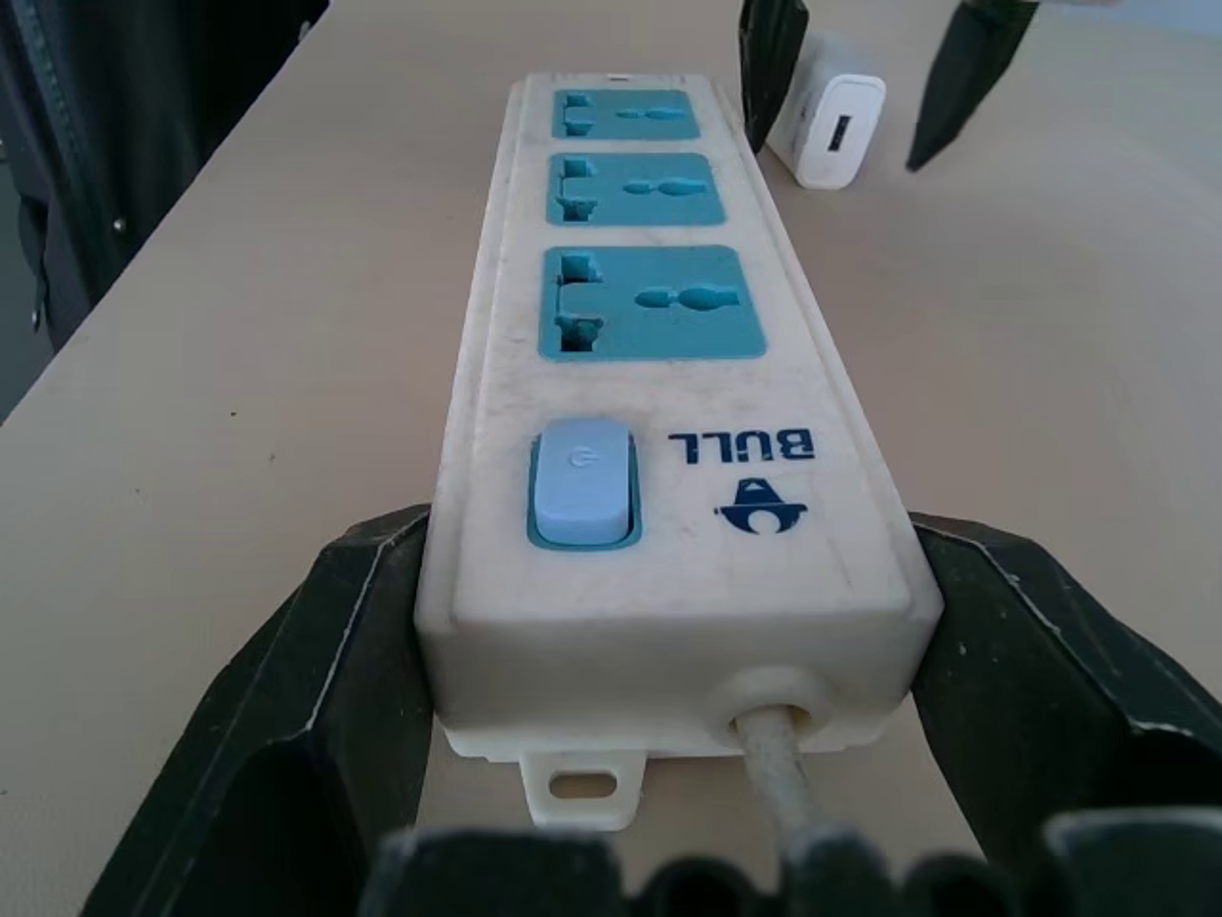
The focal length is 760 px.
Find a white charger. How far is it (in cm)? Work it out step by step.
Pixel: (825, 125)
Edges: (788, 99), (874, 131)
Size in the image = √((874 - 788)² + (131 - 99)²) = 92 px
True size ≈ 2.9 cm
Distance = focal length · true size / size in the image = 760 · 2.9 / 92 = 24.0 cm
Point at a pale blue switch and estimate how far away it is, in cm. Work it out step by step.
Pixel: (583, 501)
Edges: (535, 482), (629, 482)
Size in the image = 629 - 535 = 94 px
True size ≈ 1.0 cm
Distance = focal length · true size / size in the image = 760 · 1.0 / 94 = 8.1 cm
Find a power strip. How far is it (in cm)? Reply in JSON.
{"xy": [673, 543], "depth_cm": 8.0}
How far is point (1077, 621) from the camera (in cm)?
6.5
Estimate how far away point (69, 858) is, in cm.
9.5
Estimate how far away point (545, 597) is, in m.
0.08
